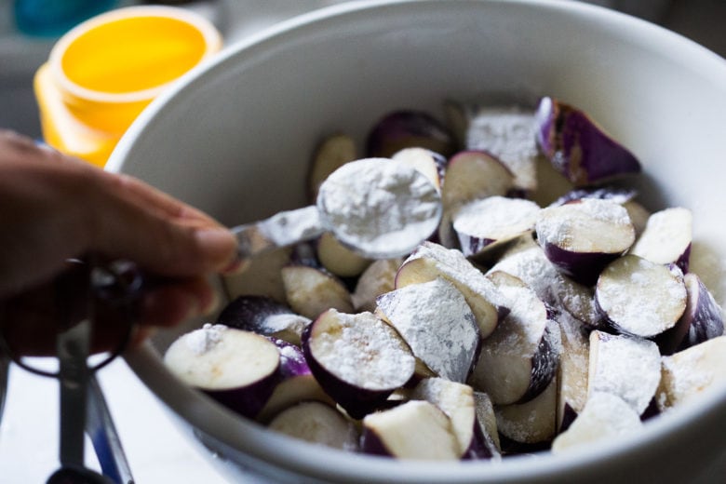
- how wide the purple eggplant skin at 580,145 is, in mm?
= 24
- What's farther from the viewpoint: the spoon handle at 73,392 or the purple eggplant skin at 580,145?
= purple eggplant skin
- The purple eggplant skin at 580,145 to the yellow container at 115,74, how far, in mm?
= 284
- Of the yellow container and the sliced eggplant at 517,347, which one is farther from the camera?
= yellow container
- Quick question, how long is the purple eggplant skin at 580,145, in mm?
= 48
